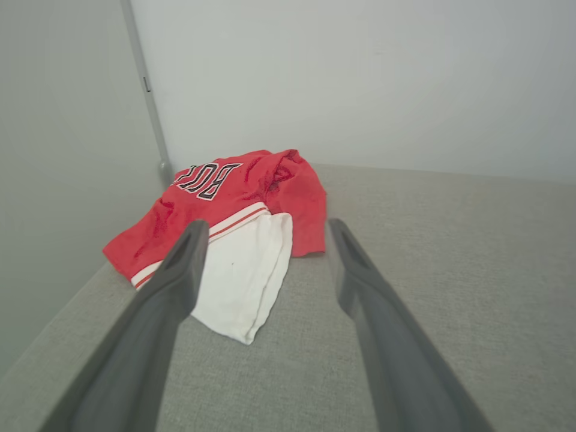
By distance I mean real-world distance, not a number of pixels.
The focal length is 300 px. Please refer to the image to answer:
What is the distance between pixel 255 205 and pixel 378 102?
1.395ft

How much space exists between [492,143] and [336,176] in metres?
0.392

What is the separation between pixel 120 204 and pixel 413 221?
0.641 m

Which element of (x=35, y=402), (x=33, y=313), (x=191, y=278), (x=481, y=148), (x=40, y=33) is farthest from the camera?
(x=481, y=148)

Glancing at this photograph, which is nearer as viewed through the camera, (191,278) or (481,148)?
(191,278)

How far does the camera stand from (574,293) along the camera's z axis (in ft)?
0.822

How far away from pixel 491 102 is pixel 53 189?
2.789ft

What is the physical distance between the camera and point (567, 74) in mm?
514

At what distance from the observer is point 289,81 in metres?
0.638

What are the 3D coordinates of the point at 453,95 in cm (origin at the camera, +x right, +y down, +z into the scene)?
(32.8, -24.1, 57.8)

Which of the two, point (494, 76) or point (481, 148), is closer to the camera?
point (494, 76)

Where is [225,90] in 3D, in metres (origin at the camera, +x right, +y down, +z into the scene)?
(-0.150, -0.299, 0.682)

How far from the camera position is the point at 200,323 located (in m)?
0.247

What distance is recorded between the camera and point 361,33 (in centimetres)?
55.8

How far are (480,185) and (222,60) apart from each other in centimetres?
57.0

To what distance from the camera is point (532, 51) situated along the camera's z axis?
0.509 meters

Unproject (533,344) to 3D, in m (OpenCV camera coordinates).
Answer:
(0.182, 0.095, 0.218)

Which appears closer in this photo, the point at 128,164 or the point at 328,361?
the point at 328,361

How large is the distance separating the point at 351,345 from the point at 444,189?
28.3 centimetres

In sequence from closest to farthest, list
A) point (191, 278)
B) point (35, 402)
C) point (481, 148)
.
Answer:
point (191, 278) < point (35, 402) < point (481, 148)

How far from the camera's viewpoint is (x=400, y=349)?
0.063 m

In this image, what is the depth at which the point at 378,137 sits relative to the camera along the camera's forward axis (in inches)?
25.98

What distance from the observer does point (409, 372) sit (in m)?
0.059
